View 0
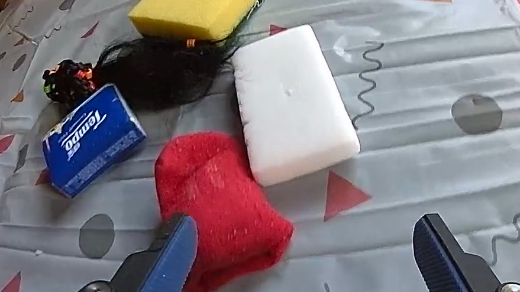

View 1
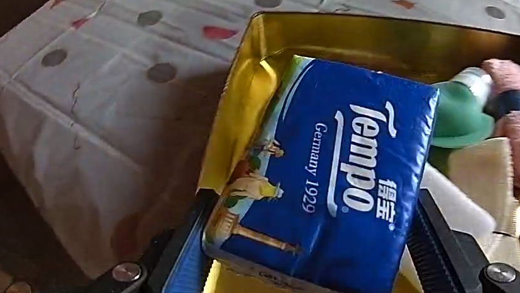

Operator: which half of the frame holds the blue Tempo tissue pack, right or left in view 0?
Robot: left
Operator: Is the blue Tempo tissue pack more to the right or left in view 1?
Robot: right
